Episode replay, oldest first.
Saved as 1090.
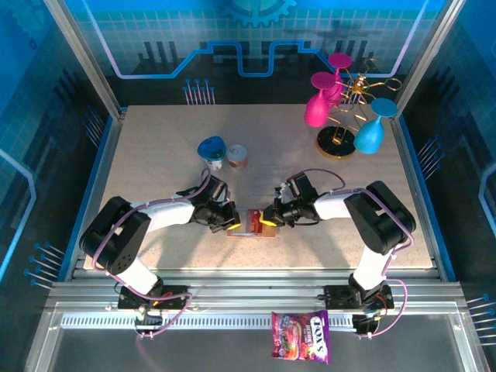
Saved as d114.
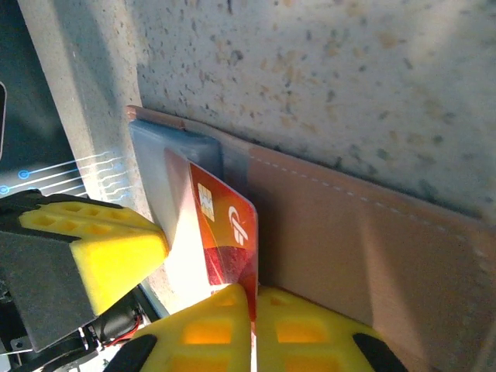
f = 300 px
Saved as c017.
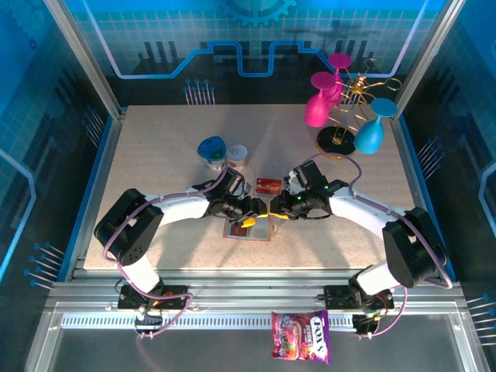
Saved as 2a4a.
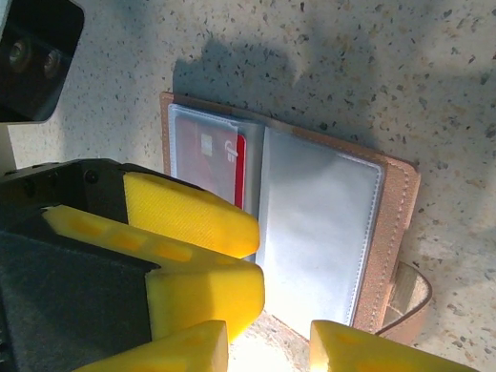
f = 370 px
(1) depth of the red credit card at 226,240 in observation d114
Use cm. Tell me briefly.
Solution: Estimated at 9.1 centimetres.
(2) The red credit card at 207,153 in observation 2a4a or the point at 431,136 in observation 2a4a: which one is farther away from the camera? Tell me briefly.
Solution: The more distant is the red credit card at 207,153 in observation 2a4a.
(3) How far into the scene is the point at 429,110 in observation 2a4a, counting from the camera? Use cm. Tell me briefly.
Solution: It's about 12.6 centimetres away.
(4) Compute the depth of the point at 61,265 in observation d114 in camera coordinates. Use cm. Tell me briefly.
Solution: The depth is 12.1 centimetres.
